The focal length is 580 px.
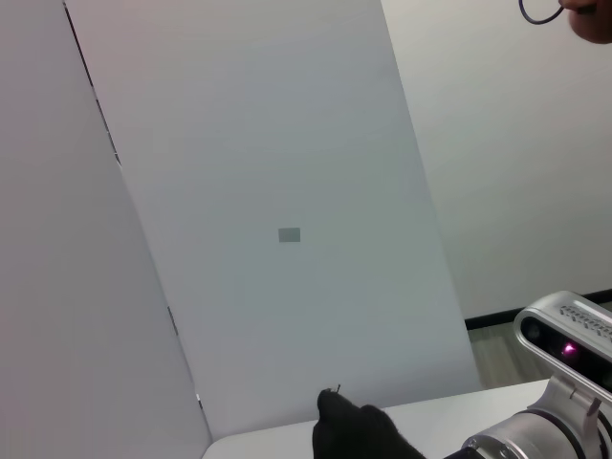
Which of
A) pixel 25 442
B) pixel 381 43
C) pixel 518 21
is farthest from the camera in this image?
pixel 518 21

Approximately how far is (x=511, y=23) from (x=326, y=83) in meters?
1.725

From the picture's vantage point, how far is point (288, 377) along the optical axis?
84.0 cm

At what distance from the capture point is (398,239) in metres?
0.791

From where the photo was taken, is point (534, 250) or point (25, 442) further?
point (534, 250)

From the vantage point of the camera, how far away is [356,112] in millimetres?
771

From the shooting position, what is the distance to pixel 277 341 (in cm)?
83.4

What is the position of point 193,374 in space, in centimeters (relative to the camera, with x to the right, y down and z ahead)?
(-15.5, 20.9, 85.6)

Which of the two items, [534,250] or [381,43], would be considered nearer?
[381,43]

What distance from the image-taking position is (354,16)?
2.474 ft

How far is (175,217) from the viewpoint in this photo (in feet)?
2.700

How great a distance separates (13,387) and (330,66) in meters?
0.522

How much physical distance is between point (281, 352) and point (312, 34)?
438 millimetres

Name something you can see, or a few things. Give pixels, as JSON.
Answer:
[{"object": "bag", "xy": [359, 431]}]

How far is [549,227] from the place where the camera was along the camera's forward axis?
2.417m

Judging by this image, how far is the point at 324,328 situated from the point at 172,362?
218 mm

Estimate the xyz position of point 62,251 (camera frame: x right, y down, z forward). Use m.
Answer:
(-0.261, 0.021, 0.647)

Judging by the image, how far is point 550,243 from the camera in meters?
2.450
